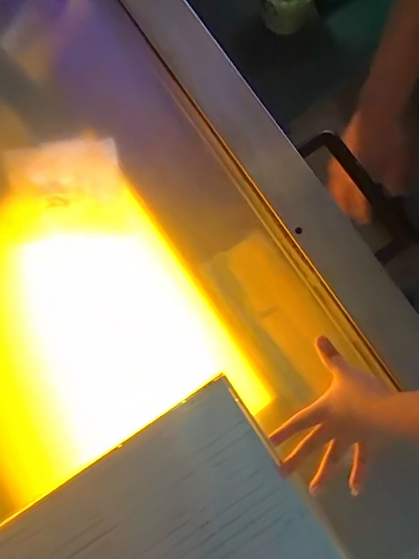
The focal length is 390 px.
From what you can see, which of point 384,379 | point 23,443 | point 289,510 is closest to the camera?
point 384,379

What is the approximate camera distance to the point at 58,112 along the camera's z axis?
2.417 ft

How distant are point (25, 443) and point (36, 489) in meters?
0.075

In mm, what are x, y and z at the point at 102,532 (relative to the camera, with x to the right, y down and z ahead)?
(-132, 320, 522)

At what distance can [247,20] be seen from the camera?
1477 mm

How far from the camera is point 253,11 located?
4.811ft

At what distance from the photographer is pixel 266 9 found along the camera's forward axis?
1392 mm

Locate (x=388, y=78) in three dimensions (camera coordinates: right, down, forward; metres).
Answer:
(0.229, -0.255, 0.472)

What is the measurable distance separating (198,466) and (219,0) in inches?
62.32

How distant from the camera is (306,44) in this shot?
60.75 inches

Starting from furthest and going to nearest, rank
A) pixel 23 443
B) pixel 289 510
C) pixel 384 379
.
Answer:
pixel 23 443 > pixel 289 510 > pixel 384 379

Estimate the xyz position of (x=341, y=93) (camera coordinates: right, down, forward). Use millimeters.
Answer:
(434, -604, 1219)

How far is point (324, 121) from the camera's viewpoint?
1241mm

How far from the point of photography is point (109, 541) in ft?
1.706

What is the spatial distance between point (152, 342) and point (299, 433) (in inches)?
13.77

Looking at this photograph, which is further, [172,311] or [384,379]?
[172,311]

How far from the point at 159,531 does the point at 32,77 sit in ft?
2.451

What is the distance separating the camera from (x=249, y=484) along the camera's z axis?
1.680ft

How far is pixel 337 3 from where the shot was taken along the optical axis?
4.680ft

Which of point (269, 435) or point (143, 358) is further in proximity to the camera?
point (143, 358)

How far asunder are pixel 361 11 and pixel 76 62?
4.279ft

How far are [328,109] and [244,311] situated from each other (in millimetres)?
884

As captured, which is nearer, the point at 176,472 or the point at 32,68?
the point at 176,472
